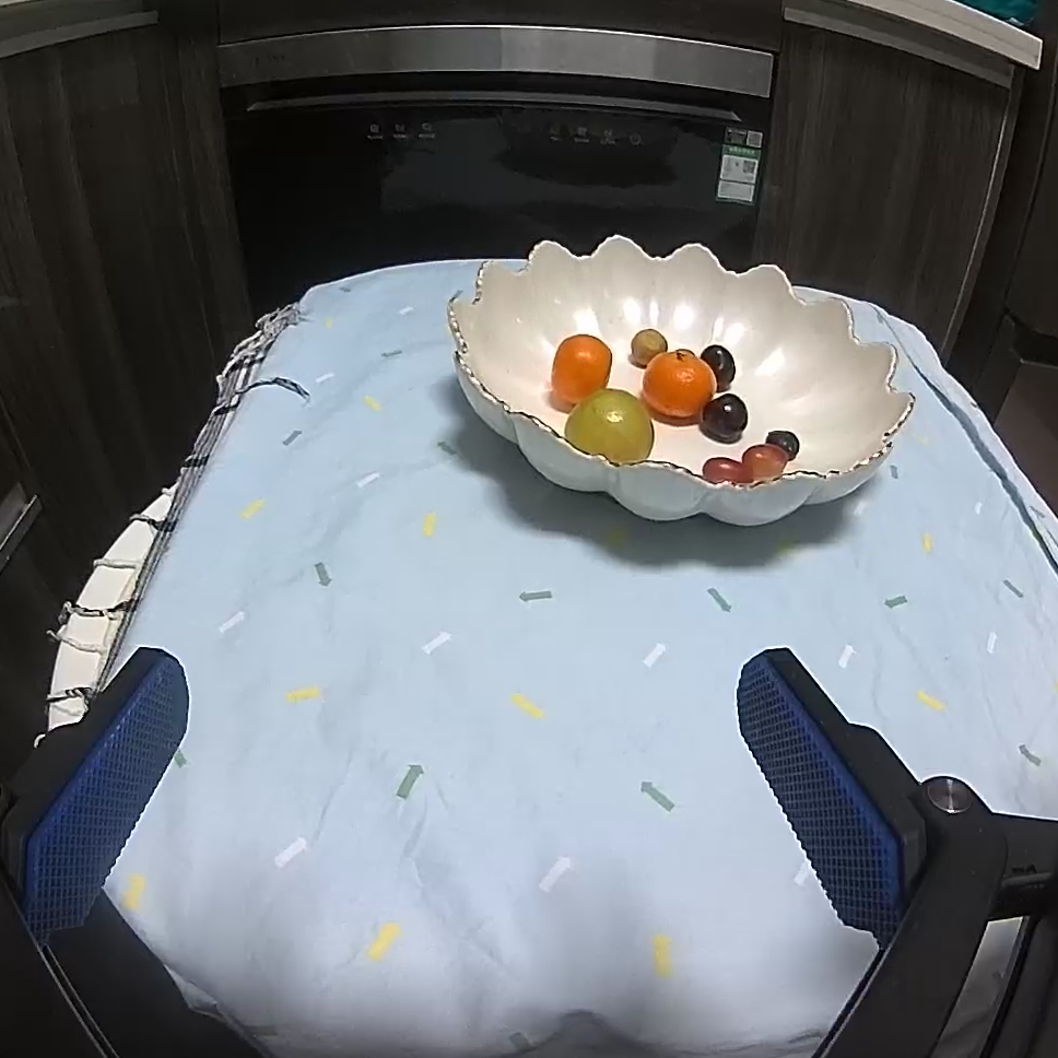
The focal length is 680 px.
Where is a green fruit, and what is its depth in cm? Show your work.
Position in the image: (612, 426)
Endpoints: (573, 410), (653, 439)
Size in pixels = √((653 - 573)² + (439 - 410)²) = 85 px
Physical size ≈ 4.5 cm
Distance = focal length × physical size / size in pixels = 680 × 4.5 / 85 = 36.0 cm
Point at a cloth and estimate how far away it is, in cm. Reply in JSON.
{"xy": [467, 841], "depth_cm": 21.6}
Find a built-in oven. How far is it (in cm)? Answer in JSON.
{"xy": [388, 145], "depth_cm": 64.0}
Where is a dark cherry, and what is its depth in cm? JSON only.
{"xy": [728, 416], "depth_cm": 38.1}
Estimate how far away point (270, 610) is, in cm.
29.8
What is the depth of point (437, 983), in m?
0.175
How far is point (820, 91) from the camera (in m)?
0.550
